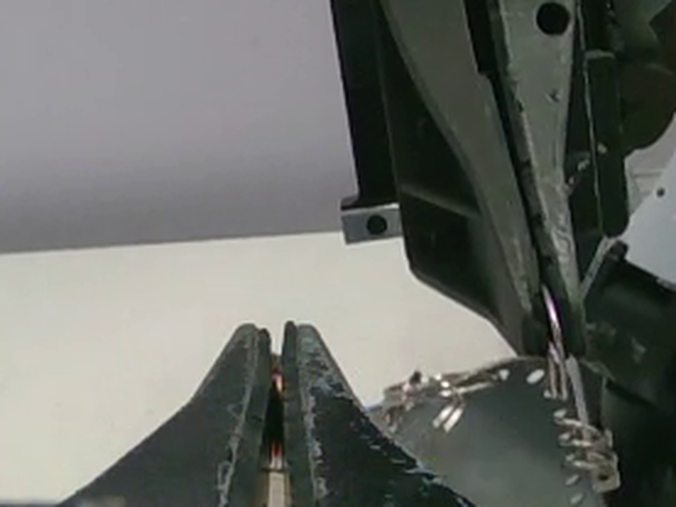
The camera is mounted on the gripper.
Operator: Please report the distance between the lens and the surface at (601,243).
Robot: 25.6 cm.
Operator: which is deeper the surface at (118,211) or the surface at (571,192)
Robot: The surface at (118,211) is further away.
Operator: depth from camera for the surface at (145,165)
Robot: Roughly 87.9 cm.
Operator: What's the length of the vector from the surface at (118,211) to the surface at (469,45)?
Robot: Around 73.3 cm, point to point.
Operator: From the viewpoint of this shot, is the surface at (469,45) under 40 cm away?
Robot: yes
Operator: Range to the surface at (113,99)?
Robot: I'd estimate 83.4 cm.
